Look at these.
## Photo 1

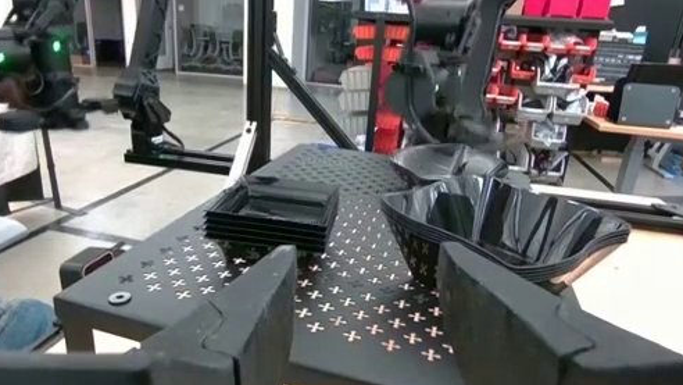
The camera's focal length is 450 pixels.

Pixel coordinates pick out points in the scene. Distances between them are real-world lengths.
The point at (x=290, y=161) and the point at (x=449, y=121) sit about 9 inches from each other.
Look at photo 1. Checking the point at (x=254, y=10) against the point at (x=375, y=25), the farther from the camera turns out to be the point at (x=375, y=25).
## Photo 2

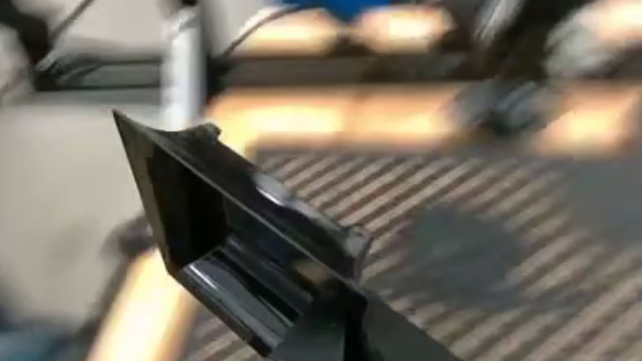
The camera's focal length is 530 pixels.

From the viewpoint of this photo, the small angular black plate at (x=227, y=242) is 5 inches away.
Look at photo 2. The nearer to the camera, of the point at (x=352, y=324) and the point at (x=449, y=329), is the point at (x=352, y=324).
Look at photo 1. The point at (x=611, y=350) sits 2 inches from the camera.
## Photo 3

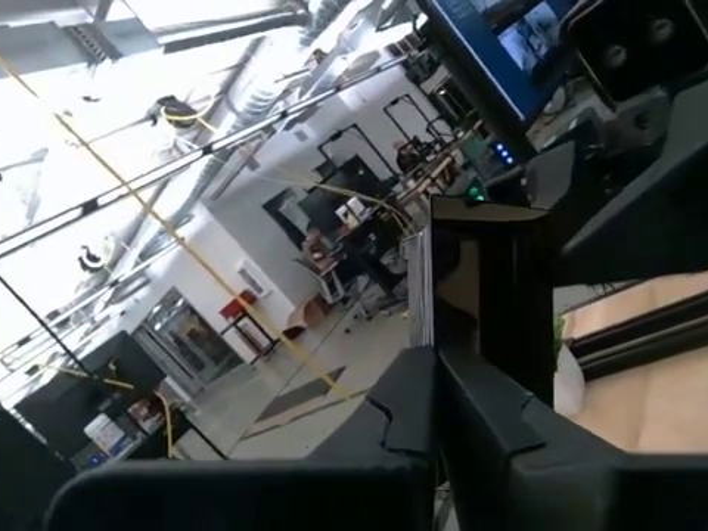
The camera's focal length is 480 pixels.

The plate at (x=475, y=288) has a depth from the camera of 5 inches.
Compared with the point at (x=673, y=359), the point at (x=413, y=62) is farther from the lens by 188 inches.
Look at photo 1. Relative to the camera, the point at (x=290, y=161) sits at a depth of 17 inches.
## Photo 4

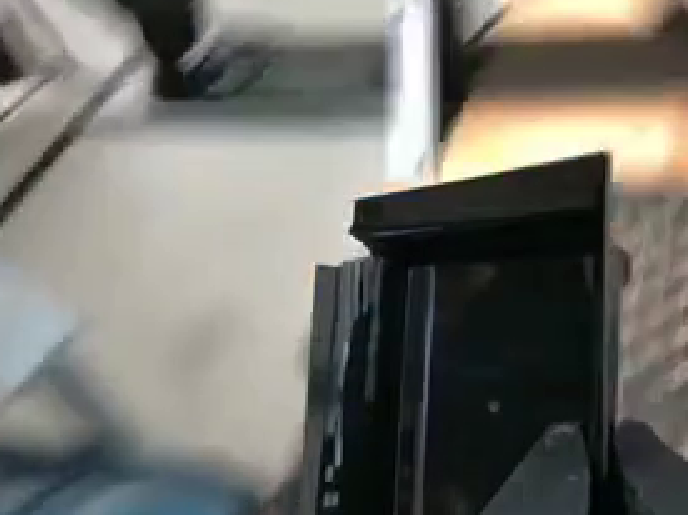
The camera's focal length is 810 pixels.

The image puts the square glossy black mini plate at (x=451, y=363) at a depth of 5 inches.
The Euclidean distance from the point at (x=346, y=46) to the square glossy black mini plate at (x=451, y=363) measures 23 inches.
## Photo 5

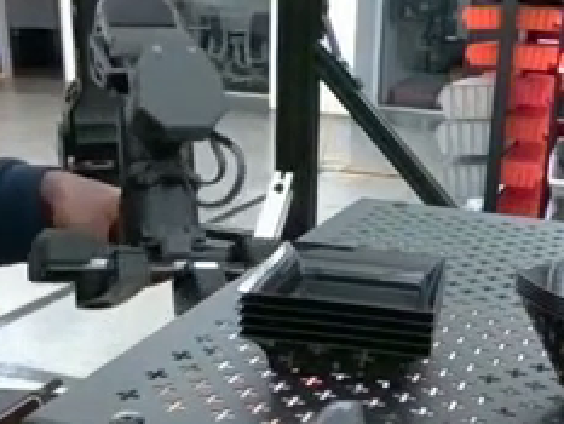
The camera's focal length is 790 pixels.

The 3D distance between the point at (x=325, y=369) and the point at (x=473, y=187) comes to 110 inches.
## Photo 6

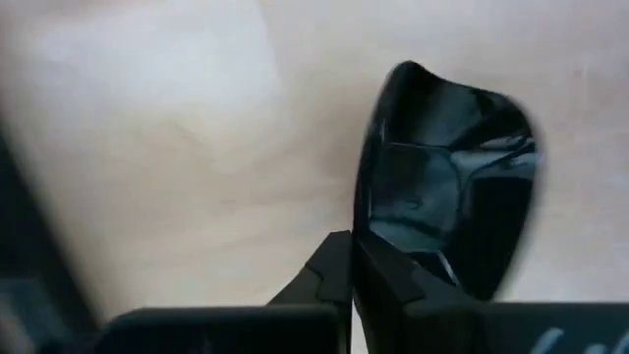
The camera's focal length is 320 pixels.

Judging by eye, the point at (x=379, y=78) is 5 inches from the camera.
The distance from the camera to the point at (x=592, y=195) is 5 inches.
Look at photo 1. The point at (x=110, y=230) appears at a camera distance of 91 inches.
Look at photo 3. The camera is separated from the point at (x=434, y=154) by 207 inches.
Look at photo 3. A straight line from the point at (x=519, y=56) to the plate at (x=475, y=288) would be 40 inches long.
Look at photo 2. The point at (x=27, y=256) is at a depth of 64 inches.
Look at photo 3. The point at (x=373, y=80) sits 210 inches from the camera.
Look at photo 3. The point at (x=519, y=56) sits 38 inches from the camera.
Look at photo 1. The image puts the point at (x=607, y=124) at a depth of 86 inches.
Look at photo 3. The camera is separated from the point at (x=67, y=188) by 158 inches.
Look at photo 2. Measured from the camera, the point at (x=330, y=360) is 3 inches away.
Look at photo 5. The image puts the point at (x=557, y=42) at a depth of 107 inches.
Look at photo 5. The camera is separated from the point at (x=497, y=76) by 111 inches.
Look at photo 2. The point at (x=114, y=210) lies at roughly 68 inches from the camera.
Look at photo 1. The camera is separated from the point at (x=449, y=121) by 22 inches.
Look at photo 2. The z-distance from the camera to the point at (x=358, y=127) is 23 inches.
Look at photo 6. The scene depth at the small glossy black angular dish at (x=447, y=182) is 5 inches.
